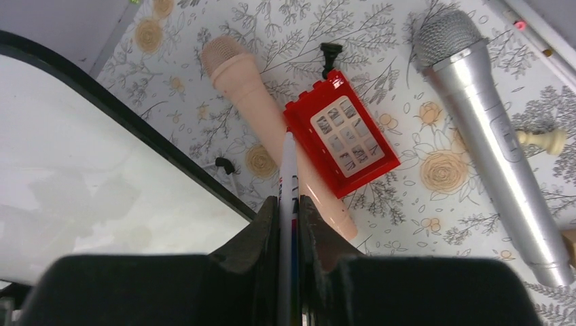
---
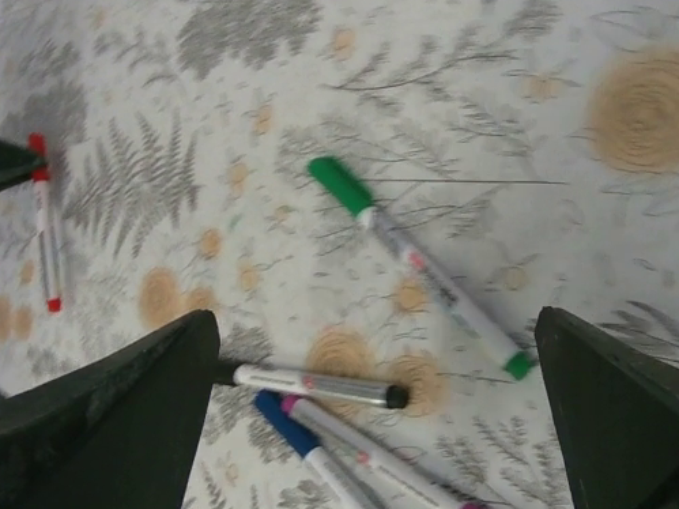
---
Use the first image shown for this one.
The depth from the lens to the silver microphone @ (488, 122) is 0.221 m.
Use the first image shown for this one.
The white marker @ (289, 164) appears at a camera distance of 0.140 m.
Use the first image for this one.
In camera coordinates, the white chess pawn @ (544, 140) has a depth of 0.229 m.
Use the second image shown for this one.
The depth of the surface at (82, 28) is 0.457 m.
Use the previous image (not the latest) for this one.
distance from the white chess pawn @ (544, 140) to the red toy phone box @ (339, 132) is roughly 0.164 m
